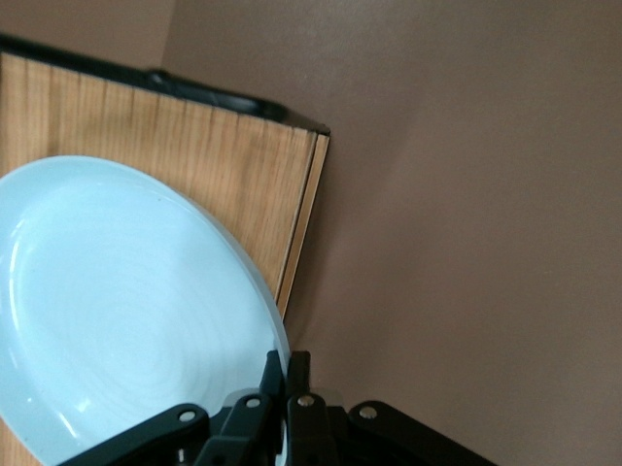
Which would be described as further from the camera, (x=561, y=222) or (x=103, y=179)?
(x=561, y=222)

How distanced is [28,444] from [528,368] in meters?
0.398

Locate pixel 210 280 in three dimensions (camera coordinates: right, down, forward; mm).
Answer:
(-43, 19, 158)

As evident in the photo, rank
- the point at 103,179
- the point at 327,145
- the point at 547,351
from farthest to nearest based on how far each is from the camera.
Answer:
1. the point at 547,351
2. the point at 327,145
3. the point at 103,179

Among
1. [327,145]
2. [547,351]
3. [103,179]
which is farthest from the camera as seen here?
[547,351]

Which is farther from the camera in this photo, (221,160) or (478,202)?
(478,202)

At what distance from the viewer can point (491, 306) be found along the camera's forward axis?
352 millimetres

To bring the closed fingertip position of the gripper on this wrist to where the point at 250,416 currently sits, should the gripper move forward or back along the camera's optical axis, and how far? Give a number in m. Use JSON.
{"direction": "back", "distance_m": 0.054}

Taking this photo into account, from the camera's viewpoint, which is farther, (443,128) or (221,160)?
(443,128)

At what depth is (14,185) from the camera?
0.161 meters

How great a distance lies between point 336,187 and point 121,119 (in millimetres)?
195

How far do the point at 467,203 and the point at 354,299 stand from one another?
13.6cm

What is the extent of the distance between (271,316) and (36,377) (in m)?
0.156

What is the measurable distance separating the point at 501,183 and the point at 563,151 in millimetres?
54

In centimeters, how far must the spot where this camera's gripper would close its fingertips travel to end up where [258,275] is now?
4.9

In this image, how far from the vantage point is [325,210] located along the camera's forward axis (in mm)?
340

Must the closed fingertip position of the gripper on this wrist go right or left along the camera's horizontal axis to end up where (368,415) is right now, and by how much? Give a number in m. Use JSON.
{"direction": "right", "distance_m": 0.027}

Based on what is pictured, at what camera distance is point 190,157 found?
175 millimetres

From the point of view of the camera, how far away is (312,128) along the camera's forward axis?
1.012 ft

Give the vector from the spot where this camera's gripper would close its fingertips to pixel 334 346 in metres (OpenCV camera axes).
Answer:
(0.032, 0.052, 0.213)

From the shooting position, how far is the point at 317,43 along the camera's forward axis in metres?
0.305

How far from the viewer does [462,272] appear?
0.346 meters

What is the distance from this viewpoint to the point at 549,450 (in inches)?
15.30

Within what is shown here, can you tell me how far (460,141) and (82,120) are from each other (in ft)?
0.894

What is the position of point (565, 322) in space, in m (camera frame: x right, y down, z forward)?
(0.237, 0.083, 0.350)

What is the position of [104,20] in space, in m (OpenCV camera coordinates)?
(-0.176, -0.180, 0.313)

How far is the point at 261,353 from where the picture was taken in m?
0.155
